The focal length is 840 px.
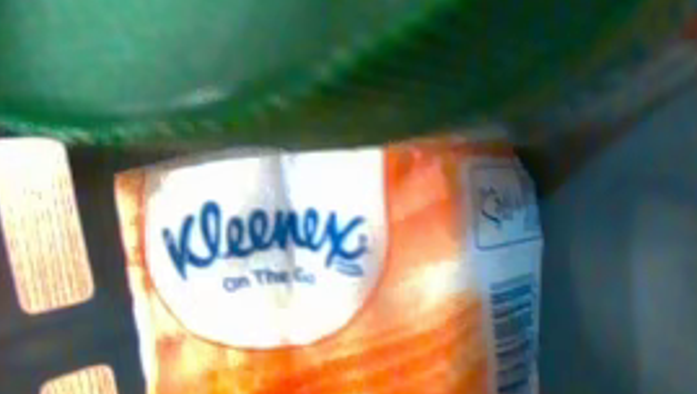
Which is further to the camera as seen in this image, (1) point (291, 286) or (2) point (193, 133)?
(1) point (291, 286)

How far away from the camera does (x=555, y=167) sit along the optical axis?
12.0 cm

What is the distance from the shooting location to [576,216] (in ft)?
0.390

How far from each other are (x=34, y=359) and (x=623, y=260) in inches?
3.34

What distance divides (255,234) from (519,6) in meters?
0.072

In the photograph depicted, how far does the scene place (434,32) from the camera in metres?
0.041

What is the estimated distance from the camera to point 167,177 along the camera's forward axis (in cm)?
11.8

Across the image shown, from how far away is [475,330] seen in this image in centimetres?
10.3

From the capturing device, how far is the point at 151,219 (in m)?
0.118

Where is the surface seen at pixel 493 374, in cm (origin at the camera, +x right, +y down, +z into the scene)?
(1.8, 2.2, 10.4)

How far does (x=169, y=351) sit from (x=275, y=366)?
16mm

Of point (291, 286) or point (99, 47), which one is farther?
point (291, 286)

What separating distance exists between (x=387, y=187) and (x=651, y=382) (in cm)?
4.9

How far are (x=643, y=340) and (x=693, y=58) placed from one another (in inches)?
1.58

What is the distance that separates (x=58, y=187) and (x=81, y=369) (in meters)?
0.027

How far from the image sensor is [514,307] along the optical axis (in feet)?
0.357

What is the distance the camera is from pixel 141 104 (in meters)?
0.047

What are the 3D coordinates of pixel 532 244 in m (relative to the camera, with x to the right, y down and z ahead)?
(0.026, 0.007, 0.115)

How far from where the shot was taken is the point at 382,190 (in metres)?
0.106

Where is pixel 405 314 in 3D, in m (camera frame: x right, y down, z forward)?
(0.007, 0.015, 0.103)
